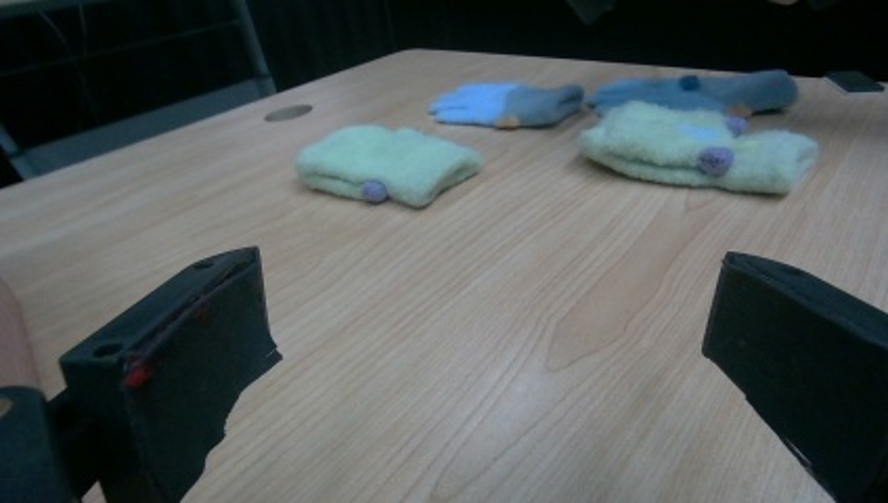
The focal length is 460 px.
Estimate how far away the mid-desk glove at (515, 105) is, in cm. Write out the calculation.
True span ≈ 12.7 cm
Opposite edges: (430, 105), (579, 105)
Span in the image = 579 - 430 = 149 px
Distance from the camera = focal length × true span / span in the image = 460 × 12.7 / 149 = 39.2 cm
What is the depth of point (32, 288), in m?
0.251
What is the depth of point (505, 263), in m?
0.215
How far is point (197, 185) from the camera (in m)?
0.343
